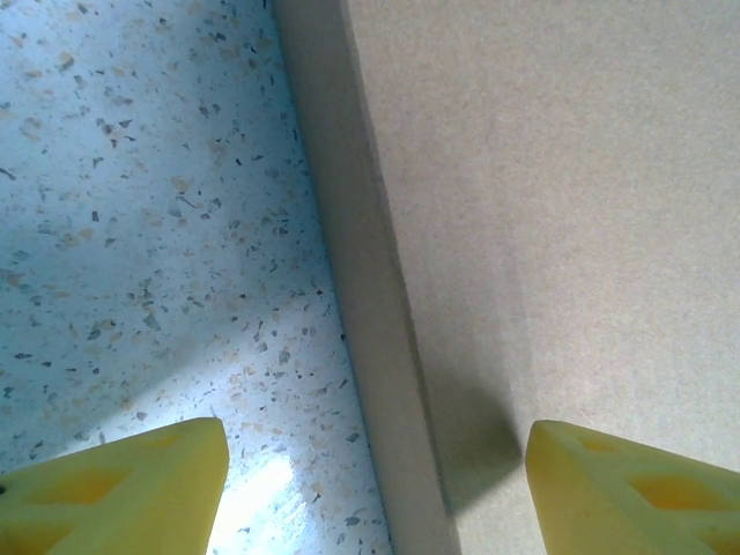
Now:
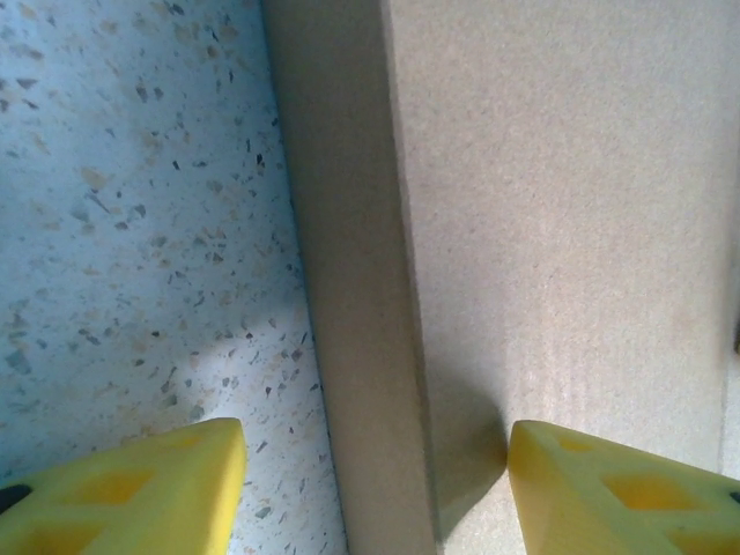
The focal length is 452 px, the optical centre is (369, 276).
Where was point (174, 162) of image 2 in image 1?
[236, 160]
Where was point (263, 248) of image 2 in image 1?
[320, 218]
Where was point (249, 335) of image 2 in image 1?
[319, 292]
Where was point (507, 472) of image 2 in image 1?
moved
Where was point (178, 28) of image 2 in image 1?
[223, 52]
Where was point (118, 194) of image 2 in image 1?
[199, 193]
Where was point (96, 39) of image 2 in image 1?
[165, 78]
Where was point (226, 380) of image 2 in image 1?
[304, 330]
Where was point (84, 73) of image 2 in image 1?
[161, 106]
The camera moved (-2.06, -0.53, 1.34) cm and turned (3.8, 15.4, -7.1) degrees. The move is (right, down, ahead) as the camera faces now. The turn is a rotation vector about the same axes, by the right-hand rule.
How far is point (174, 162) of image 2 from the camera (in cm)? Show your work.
Same point in image 1: (236, 160)
Lens distortion: small
With the camera's turn undone = (236, 160) rotated by (-3.8, -15.4, 7.1) degrees = (109, 154)
Disparity in x = 109 − 174 = -65 px
Pixels from centre = 109 − 369 = -260 px
Depth = (focal length × move right − pixels from centre × move ahead) / disparity = (452 × (-2.06) − (-260) × 1.34) / (-65) = (-931.12 − (-348.4)) / (-65) = -582.72 / (-65) = 9.0 cm
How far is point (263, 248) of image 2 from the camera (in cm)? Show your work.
Same point in image 1: (320, 218)
Lens distortion: small
With the camera's turn undone = (320, 218) rotated by (-3.8, -15.4, 7.1) degrees = (198, 232)
Disparity in x = 198 − 263 = -65 px
Pixels from centre = 198 − 369 = -171 px
Depth = (focal length × move right − pixels from centre × move ahead) / disparity = (452 × (-2.06) − (-171) × 1.34) / (-65) = (-931.12 − (-229.14)) / (-65) = -701.98 / (-65) = 10.8 cm
